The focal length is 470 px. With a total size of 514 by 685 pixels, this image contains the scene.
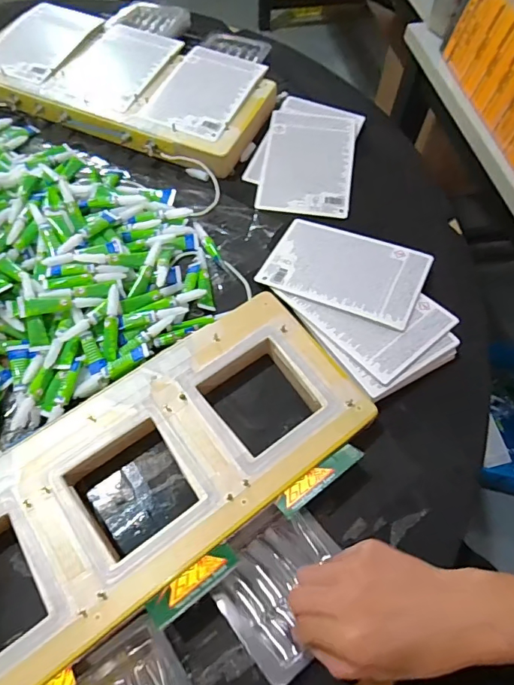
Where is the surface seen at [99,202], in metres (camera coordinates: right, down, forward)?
(-0.186, -0.165, 0.546)

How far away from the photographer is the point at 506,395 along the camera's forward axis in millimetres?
1269

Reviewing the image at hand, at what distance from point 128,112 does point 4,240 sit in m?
0.24

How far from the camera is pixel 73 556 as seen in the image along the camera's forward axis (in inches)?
14.34

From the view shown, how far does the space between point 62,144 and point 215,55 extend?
0.25 m

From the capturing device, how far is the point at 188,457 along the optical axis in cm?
40.3

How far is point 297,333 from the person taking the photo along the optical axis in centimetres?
46.0

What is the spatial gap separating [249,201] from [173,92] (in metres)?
0.19

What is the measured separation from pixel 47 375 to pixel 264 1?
2238mm

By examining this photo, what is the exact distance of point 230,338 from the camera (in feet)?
1.50

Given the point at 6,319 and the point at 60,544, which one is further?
the point at 6,319

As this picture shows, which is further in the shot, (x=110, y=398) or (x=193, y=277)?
(x=193, y=277)

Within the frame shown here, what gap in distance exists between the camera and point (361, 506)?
425mm

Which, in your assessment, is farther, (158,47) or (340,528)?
(158,47)

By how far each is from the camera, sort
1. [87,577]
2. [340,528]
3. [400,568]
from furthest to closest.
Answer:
[340,528], [87,577], [400,568]

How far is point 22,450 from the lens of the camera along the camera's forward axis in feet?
1.32

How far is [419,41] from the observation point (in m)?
0.78

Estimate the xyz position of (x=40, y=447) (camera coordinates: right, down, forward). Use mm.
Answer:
(-187, 90, 401)

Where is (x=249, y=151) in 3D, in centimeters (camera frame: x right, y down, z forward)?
(-1.1, -25.6, 62.4)

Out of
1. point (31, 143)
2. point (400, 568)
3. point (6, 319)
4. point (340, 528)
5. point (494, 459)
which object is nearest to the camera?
point (400, 568)

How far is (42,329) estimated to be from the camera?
18.26 inches

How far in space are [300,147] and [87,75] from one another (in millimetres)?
315

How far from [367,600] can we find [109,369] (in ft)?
0.97
